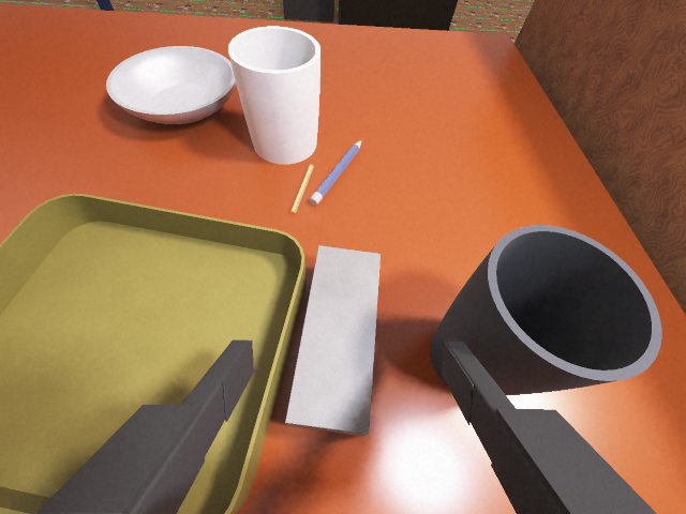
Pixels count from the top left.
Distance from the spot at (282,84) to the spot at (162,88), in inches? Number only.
9.0
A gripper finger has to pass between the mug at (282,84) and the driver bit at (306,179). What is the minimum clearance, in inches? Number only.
0.5
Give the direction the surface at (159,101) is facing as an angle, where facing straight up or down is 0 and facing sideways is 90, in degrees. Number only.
0
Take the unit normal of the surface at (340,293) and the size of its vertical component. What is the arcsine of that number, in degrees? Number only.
90
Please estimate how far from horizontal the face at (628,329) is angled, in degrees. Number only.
89
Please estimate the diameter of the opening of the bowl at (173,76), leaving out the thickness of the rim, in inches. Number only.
5.2
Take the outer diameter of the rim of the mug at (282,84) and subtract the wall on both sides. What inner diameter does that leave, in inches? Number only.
3.0
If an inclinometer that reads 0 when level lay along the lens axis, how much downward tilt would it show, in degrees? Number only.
59
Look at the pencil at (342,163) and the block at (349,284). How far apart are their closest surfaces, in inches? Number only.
2.9
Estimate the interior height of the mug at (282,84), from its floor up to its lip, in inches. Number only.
3.8
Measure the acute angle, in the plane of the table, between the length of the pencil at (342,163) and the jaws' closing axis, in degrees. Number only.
63
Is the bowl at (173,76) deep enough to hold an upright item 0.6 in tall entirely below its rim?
Yes
